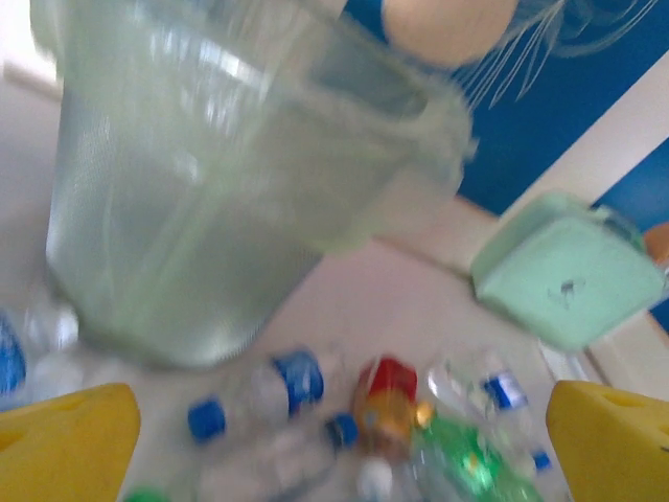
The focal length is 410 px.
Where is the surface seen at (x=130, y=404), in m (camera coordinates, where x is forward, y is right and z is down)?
(0.092, -0.046, 0.035)

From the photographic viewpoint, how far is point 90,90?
197mm

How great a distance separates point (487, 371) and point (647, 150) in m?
0.460

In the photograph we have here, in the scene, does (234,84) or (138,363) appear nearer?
(234,84)

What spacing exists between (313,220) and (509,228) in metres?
0.601

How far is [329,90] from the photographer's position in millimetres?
385

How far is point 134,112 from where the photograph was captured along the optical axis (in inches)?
7.42

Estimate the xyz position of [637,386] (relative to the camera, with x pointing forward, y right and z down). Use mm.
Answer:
(821, 610, 274)

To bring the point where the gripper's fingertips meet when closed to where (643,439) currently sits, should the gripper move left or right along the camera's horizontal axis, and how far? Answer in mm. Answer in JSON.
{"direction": "right", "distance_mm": 48}

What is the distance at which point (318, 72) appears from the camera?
38.4 cm

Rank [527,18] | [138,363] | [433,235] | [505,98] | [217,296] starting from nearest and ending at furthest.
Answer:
1. [217,296]
2. [138,363]
3. [527,18]
4. [505,98]
5. [433,235]

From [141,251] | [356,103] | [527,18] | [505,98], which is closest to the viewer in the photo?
[141,251]

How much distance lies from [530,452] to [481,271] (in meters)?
0.344

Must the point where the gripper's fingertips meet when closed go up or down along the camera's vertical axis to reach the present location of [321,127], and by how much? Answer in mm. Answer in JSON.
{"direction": "up", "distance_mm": 89}

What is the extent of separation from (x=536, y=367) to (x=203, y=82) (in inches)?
28.15

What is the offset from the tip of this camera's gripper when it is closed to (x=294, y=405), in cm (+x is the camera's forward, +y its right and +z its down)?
(25.6, -3.6, 9.7)

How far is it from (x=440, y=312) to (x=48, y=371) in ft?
1.738

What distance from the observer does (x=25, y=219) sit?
0.390 meters

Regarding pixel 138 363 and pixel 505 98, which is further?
pixel 505 98

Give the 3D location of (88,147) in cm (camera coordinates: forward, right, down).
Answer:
(22.5, -13.6, -5.7)

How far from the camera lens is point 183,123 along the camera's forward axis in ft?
0.597

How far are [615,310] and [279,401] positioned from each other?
0.651 m

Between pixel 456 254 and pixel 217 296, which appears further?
pixel 456 254

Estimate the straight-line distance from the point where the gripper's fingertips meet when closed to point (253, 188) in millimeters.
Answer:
134

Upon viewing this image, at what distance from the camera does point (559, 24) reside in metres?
0.538

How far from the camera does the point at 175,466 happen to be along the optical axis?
1.011 feet

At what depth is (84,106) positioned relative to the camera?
8.28 inches
